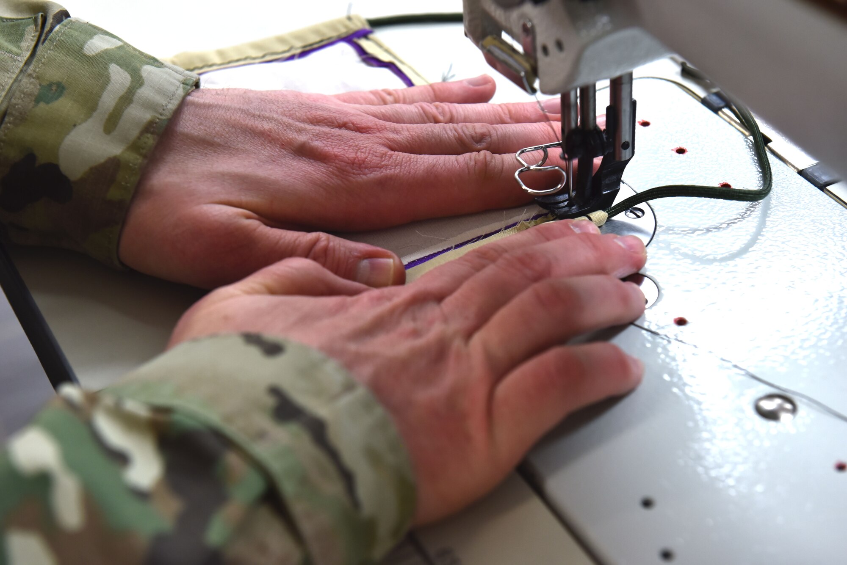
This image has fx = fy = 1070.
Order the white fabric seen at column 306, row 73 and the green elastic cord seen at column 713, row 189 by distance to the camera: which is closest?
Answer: green elastic cord
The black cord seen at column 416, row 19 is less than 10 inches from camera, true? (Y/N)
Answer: N
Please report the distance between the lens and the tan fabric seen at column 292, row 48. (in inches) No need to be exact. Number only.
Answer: 21
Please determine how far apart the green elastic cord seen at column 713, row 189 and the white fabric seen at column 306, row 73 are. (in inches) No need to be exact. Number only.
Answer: 8
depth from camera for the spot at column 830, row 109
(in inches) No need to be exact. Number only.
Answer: 12
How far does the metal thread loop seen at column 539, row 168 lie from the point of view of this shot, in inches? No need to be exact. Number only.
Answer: 16
